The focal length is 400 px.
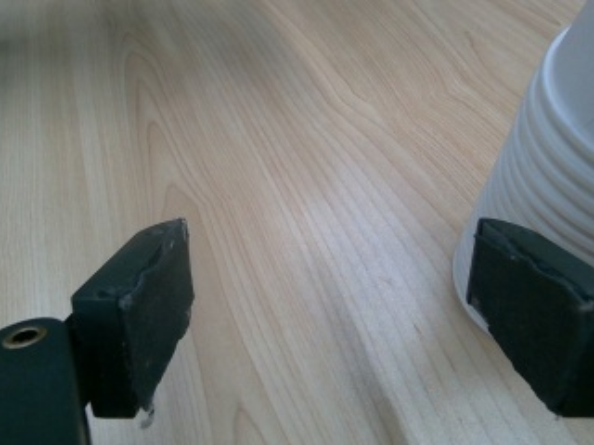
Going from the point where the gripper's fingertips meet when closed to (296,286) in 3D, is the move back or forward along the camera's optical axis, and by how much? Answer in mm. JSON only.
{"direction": "forward", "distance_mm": 74}

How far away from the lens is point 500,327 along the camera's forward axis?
0.286 feet

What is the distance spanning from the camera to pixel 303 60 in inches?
11.10

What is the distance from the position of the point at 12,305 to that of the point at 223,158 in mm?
130

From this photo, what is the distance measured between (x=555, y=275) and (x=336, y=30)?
0.273m

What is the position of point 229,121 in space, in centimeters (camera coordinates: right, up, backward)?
(-4.3, 6.4, -25.4)

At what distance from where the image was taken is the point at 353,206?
0.208 m

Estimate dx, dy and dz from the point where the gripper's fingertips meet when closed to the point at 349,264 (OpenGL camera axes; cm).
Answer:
(1.6, -1.3, -7.8)

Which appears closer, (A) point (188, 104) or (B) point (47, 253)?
(B) point (47, 253)

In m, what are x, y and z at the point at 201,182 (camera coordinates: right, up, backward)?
(-0.054, 0.023, -0.228)

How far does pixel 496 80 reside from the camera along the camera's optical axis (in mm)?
250

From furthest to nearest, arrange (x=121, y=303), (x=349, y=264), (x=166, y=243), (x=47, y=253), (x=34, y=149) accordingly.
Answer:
(x=34, y=149)
(x=47, y=253)
(x=349, y=264)
(x=166, y=243)
(x=121, y=303)

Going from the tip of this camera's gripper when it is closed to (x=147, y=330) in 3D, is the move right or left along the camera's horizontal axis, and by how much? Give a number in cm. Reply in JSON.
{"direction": "left", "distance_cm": 3.7}

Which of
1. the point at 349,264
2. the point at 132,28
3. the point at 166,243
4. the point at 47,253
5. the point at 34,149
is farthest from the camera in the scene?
the point at 132,28

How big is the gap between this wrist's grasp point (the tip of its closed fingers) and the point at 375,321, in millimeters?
76

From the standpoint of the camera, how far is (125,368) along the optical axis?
68 millimetres

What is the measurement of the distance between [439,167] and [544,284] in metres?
0.154

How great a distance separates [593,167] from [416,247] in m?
0.106

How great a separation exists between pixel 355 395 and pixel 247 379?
44mm

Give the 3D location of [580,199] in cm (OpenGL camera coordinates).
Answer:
(6.7, 0.5, -9.4)

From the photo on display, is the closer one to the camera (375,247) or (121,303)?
(121,303)

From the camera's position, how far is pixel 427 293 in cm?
17.8

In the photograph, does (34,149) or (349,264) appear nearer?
(349,264)

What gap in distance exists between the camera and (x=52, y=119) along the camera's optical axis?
0.895 feet

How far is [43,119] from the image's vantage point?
274 millimetres

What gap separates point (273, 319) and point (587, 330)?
0.428 ft

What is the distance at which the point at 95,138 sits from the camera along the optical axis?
0.845 feet
